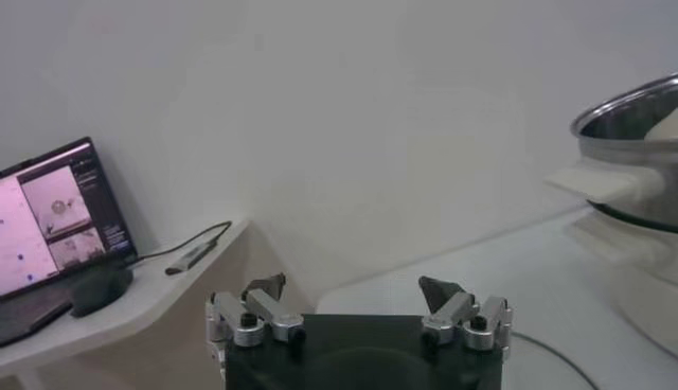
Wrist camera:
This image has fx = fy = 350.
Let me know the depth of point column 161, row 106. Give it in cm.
It's about 64.5 centimetres away.
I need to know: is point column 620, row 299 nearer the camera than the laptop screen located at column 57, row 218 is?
yep
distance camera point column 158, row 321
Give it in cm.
The depth is 77.6 centimetres.
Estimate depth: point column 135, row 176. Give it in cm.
Depth: 68.3 centimetres.
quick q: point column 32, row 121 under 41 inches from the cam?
yep
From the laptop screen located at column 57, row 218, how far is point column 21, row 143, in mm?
They're about 168 millimetres apart.
